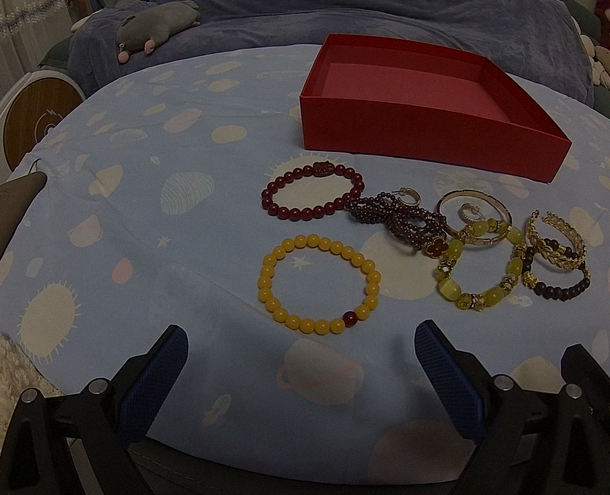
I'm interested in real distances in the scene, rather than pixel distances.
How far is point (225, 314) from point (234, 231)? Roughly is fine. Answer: Just about 57 mm.
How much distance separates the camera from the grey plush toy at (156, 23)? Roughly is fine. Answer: That's 746 mm.
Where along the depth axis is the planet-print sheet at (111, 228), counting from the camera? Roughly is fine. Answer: Roughly 187 mm.
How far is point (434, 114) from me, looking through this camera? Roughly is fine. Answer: Maybe 177 mm.
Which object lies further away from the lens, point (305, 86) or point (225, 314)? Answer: Point (305, 86).
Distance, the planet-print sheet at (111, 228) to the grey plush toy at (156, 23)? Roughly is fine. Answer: 1109 mm
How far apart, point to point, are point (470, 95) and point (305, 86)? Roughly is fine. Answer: That's roughly 253 mm.
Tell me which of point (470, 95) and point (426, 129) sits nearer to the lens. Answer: Point (426, 129), it seems.
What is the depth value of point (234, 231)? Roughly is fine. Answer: The depth is 179 mm.
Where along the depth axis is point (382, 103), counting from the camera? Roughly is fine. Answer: 179 mm.
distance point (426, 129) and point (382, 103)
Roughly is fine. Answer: Straight line: 40 mm.
